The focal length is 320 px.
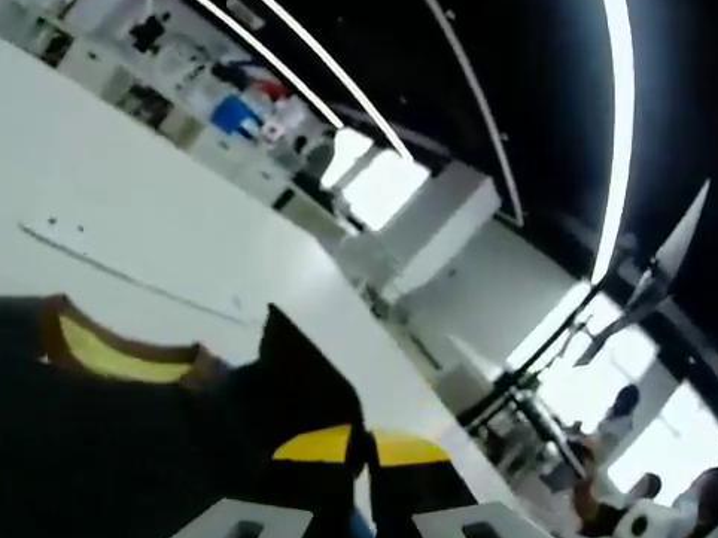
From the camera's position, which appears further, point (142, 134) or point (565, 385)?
point (565, 385)

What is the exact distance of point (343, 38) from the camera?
11.739ft

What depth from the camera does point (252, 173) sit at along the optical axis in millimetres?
2063

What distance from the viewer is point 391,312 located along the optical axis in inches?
152.11

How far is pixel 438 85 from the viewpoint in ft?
10.875

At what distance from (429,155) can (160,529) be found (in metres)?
5.659

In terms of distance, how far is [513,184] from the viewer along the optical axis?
3857 millimetres

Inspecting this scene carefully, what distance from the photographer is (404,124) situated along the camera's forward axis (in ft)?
15.970

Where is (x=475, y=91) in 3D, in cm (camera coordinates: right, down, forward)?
(115.0, -178.6, 264.7)

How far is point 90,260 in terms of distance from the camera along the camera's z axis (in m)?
0.199

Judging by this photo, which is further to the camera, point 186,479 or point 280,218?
point 280,218

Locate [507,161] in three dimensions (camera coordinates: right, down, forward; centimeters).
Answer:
(184.2, -137.4, 350.6)

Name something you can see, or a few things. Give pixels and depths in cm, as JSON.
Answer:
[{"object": "collar", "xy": [115, 350], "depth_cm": 15.8}]

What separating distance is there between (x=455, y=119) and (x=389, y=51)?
48.93 inches

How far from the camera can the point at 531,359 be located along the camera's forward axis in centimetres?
75.8

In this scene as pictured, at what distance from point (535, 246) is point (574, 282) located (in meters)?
0.867

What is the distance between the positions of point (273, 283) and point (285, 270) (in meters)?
0.102

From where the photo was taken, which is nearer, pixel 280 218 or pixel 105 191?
pixel 105 191
